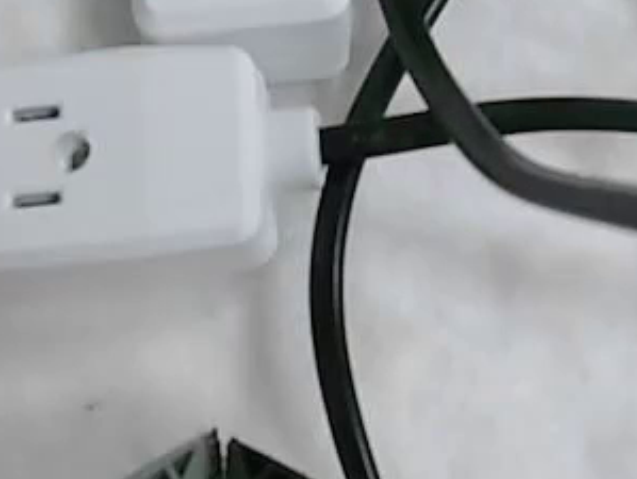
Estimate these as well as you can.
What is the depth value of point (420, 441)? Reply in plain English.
Looking through the camera, point (420, 441) is about 159 millimeters away.

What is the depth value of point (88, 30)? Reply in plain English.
Looking through the camera, point (88, 30) is about 182 millimeters away.

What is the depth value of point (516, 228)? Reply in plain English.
Looking through the camera, point (516, 228) is about 163 millimeters away.

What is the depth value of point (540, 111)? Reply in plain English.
Looking through the camera, point (540, 111) is about 158 millimeters away.

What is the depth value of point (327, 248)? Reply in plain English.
Looking through the camera, point (327, 248) is about 159 millimeters away.

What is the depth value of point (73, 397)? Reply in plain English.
Looking through the camera, point (73, 397) is about 170 millimeters away.

